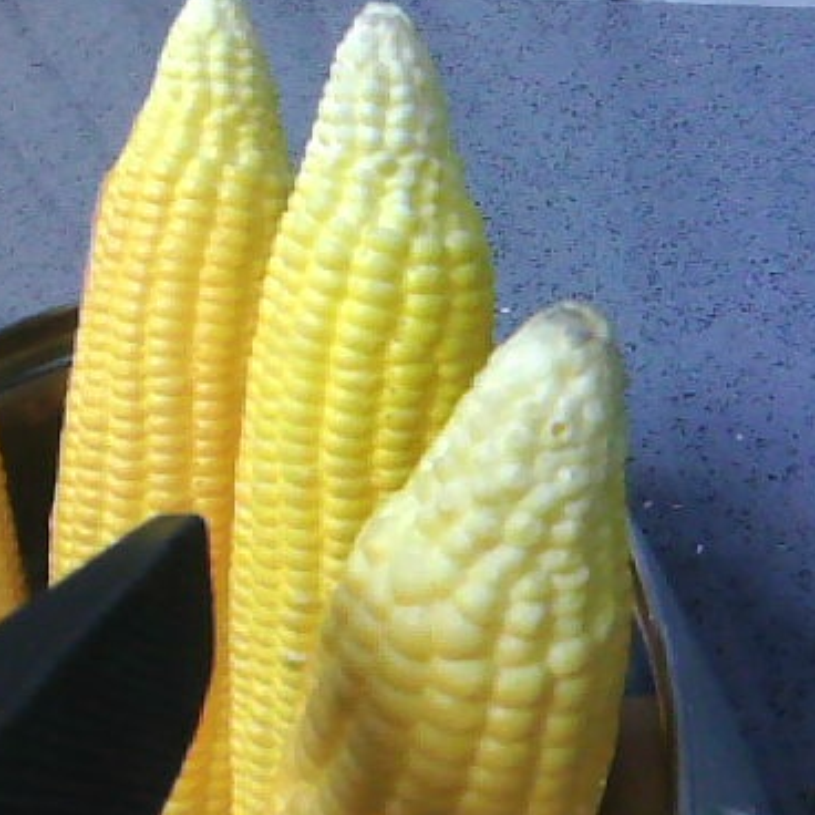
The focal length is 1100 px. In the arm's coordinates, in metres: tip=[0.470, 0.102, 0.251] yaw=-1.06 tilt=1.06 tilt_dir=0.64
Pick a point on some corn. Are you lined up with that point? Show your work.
Corn: pixel (446, 762)
Going straight down, the gripper lands at: (593, 652)
Error right in the image ≈ -0.019 m
Error up in the image ≈ -0.010 m
Image right, in the arm's axes = (cos(yaw), sin(yaw)) = (cos(-1.06), sin(-1.06)) = (0.489, -0.872)
Image up, in the arm's axes = (-sin(yaw), cos(yaw)) = (0.872, 0.489)
Move = error right * image right + error up * image up = -0.019 * (0.489, -0.872) + (-0.010) * (0.872, 0.489) = (-0.018, 0.012) m
Target = tip + move = (0.470, 0.102) + (-0.018, 0.012) = (0.452, 0.114) m
Length of the move = sqrt((-0.018)^2 + 0.012^2) = 0.022 m
Lined up (within 0.02 m)? 0.022 >= 0.02, so no
